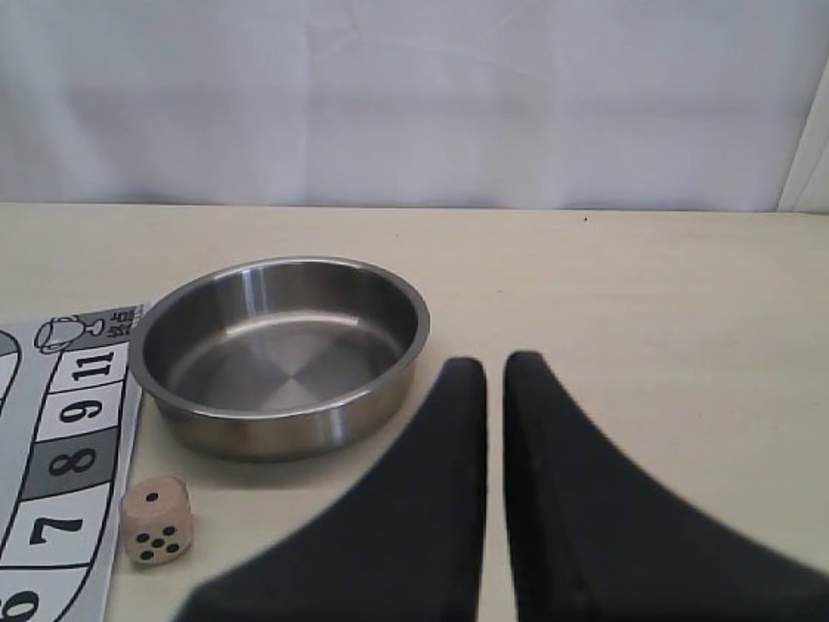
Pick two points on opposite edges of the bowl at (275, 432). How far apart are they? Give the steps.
Real size ≈ 16.2 cm
Opposite edges: (132, 366), (418, 353)
Apparent size = √((418 - 132)² + (366 - 353)²) = 286 px
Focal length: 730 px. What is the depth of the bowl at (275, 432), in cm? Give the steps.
Depth = focal length × real size / apparent size = 730 × 16.2 / 286 = 41.3 cm
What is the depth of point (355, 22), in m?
0.644
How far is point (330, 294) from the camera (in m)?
0.541
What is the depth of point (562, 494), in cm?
7.4
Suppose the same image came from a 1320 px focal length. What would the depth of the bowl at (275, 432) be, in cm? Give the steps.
Depth = focal length × real size / apparent size = 1320 × 16.2 / 286 = 74.8 cm
